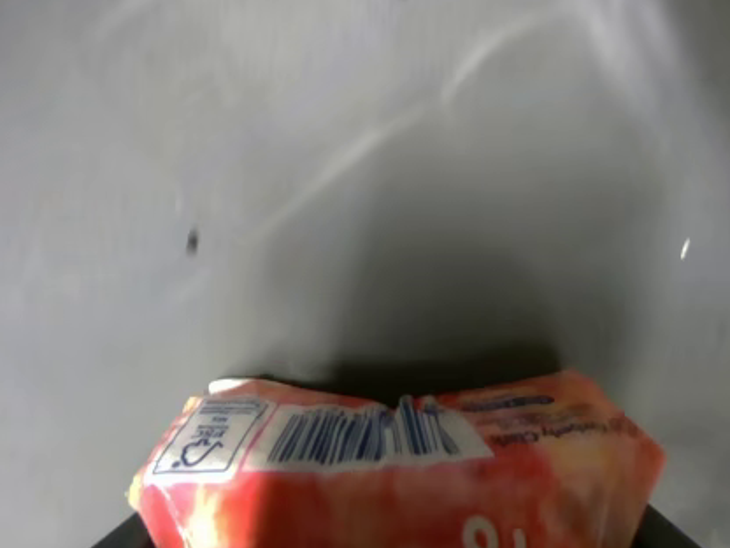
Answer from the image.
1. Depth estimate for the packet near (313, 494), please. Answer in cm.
6.1 centimetres
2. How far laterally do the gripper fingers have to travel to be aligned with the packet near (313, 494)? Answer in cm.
left: 0.8 centimetres
